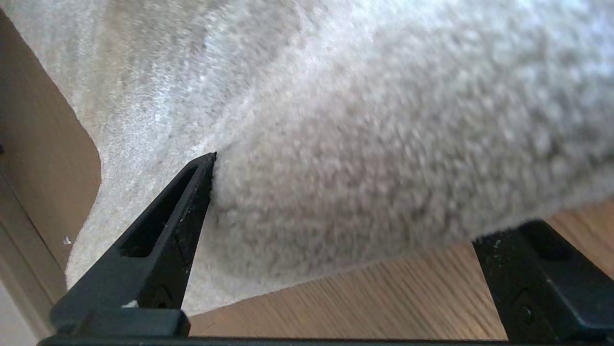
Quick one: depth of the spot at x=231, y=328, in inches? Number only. 9.3
